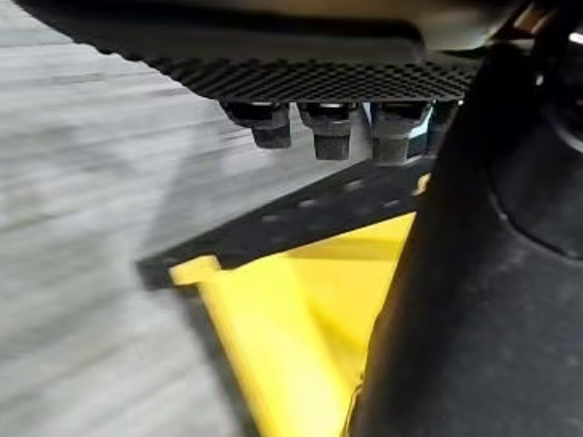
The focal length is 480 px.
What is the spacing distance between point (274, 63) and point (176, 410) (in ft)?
2.257

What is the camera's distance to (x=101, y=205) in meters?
0.685

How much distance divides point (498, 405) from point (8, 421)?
0.651 m

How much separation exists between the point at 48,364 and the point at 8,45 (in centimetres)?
39.7

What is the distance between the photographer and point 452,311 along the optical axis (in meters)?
0.067

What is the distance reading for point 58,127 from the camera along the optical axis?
0.674 metres

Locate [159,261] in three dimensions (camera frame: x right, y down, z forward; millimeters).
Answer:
(-158, 54, 616)

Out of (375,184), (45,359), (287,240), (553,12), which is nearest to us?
(553,12)

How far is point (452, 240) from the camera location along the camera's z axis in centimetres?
6.6

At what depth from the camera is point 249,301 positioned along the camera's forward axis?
562 mm

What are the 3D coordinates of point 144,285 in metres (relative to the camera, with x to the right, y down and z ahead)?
(-0.196, 0.093, 0.694)

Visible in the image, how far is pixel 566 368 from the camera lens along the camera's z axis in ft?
0.208

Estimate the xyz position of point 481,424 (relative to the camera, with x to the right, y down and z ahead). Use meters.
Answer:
(0.029, 0.032, 0.071)

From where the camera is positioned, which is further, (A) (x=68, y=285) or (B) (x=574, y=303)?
(A) (x=68, y=285)

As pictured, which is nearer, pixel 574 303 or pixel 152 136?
pixel 574 303

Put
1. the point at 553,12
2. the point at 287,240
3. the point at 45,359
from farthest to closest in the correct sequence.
the point at 45,359 > the point at 287,240 > the point at 553,12

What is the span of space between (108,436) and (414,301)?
66.3 centimetres

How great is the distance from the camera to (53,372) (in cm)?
62.0

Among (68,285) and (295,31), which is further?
(68,285)

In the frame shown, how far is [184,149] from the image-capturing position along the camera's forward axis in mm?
769

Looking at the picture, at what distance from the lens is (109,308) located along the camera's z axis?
2.179ft

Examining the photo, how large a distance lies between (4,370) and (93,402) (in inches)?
4.10
